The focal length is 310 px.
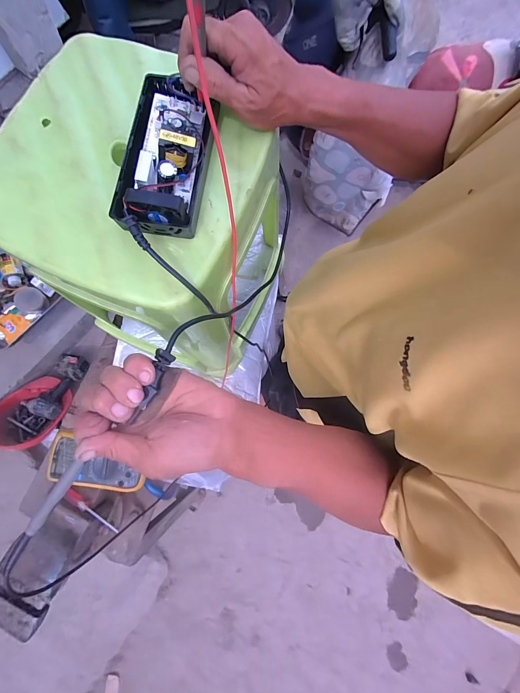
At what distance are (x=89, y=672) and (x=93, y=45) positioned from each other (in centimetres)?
183.7

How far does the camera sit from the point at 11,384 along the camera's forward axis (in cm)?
104.6

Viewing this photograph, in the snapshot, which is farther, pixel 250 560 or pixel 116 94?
pixel 250 560

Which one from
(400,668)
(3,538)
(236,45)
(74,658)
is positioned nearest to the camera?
(236,45)

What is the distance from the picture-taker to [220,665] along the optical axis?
51.21 inches

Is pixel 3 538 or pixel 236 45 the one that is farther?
pixel 3 538

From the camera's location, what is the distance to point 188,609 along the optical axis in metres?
1.328

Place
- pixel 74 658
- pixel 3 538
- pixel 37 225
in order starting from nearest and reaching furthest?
pixel 37 225
pixel 3 538
pixel 74 658

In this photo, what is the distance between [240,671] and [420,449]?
1529 millimetres

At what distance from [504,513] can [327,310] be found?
10.04 inches

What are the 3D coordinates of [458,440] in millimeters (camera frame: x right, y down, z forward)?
(135, 60, 235)

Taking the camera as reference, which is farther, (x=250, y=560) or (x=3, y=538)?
(x=250, y=560)

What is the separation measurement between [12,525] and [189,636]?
0.793 meters

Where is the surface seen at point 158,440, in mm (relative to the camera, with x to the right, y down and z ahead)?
(-81, 70, 247)

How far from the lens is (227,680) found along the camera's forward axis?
130.1 centimetres

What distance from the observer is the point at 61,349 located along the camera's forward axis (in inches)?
44.07

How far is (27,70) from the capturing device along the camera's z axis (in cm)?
92.1

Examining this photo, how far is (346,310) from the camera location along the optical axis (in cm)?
36.7

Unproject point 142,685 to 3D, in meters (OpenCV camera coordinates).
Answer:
(-0.448, 1.228, 1.262)

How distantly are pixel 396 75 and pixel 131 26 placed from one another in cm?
113.0

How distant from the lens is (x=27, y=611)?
504mm

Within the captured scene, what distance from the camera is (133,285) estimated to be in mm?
291

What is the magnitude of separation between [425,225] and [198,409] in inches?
9.63
